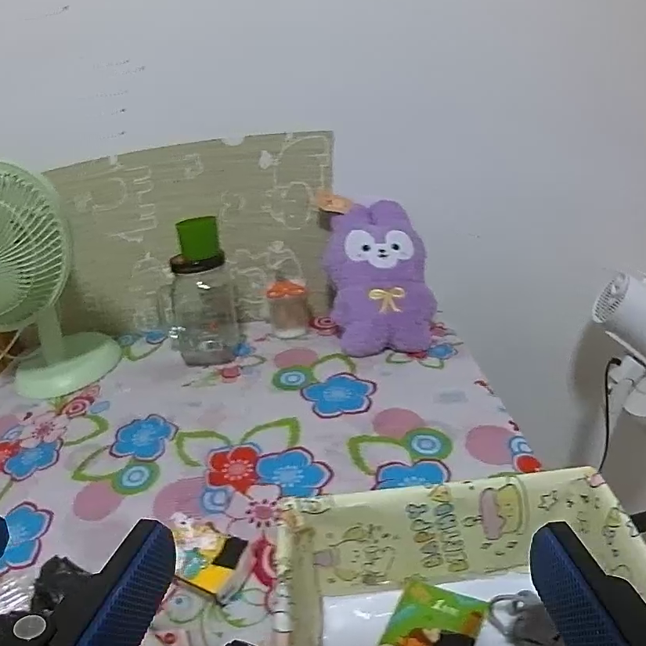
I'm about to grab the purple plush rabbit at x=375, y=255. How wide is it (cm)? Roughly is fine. 12 cm
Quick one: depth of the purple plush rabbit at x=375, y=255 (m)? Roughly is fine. 0.60 m
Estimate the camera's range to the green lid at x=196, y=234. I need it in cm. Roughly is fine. 53 cm
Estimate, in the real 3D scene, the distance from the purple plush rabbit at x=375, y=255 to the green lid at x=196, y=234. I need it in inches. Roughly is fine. 9 in
